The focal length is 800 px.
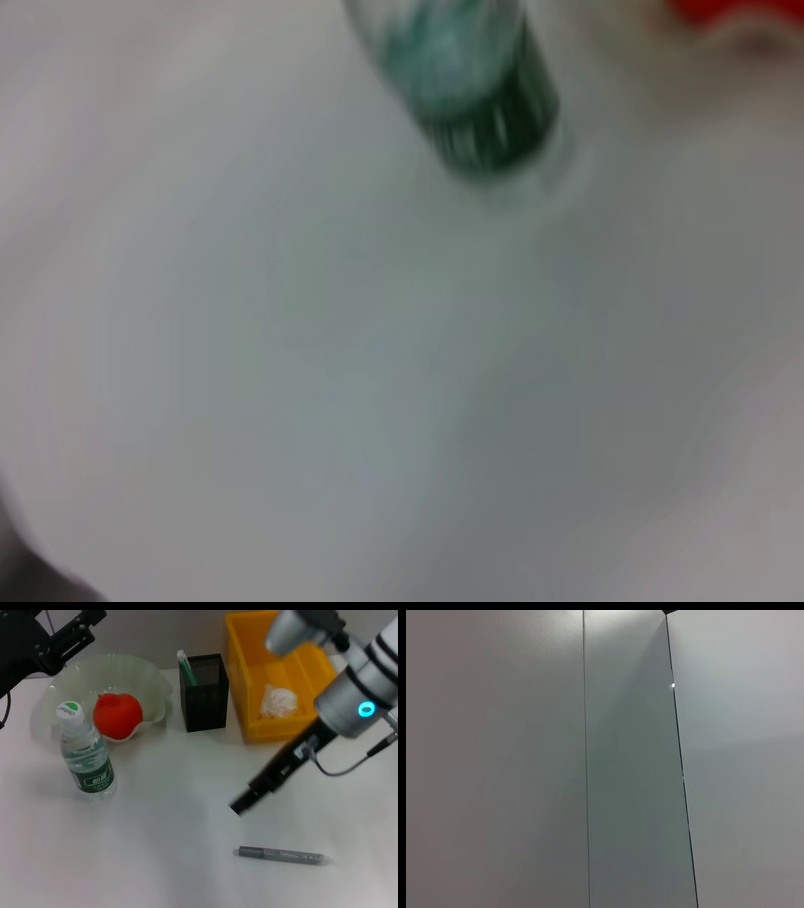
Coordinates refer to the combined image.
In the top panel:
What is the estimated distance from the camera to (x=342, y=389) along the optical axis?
35.4 cm

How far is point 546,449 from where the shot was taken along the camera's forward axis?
31.1 cm

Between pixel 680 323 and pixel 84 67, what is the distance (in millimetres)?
398

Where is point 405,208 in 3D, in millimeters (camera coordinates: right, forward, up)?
(2, 377, 43)

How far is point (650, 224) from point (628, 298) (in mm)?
33

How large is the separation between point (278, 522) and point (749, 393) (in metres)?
0.196

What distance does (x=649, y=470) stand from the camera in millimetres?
295

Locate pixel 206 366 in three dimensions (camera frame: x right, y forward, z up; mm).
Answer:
(-94, 388, -32)

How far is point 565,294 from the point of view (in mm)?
332

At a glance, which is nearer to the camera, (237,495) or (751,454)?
(751,454)

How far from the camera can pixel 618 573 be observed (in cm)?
28.7

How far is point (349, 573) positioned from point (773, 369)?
0.181m

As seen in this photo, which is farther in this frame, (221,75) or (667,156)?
(221,75)

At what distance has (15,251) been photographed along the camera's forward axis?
1.575ft

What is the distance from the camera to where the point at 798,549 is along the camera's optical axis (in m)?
0.269

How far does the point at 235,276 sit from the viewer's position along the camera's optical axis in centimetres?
40.3

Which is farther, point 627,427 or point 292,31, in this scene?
point 292,31
